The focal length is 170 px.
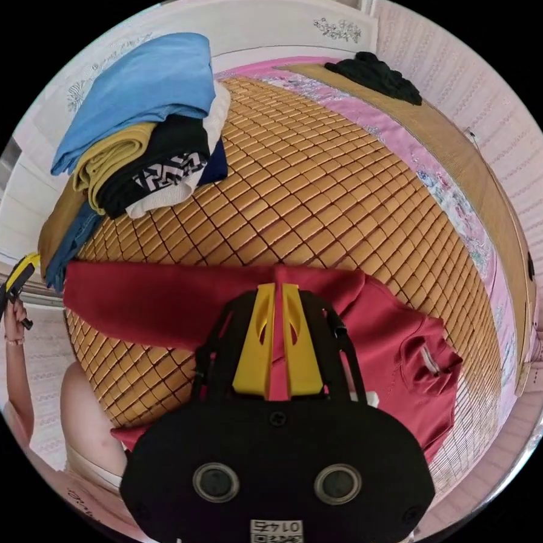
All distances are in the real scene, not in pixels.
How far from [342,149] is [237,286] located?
32.0cm

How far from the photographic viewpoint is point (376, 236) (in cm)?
22.6

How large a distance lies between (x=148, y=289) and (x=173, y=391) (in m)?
0.145

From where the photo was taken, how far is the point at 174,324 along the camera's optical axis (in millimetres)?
193

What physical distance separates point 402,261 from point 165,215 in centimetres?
37.7

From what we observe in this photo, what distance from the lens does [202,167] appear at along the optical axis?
19.4cm

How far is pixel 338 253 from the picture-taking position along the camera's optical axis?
0.219 m

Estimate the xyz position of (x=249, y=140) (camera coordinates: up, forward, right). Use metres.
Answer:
(0.250, 0.271, -0.043)

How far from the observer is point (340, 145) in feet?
0.896

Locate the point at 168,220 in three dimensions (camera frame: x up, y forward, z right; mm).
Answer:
(80, 233, -159)

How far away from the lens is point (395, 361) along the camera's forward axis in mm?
180

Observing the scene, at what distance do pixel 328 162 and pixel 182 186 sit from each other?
0.239 m

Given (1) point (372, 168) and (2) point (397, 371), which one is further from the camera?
(1) point (372, 168)

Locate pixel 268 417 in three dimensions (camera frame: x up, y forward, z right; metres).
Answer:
(-0.045, 0.041, -0.002)

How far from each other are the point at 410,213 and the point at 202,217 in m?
0.355

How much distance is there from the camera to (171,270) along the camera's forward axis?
0.209 m

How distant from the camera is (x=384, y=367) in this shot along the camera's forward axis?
7.04 inches

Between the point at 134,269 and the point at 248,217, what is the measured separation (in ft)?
0.622

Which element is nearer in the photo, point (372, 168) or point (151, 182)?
point (151, 182)

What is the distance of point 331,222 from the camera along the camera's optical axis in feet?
0.756
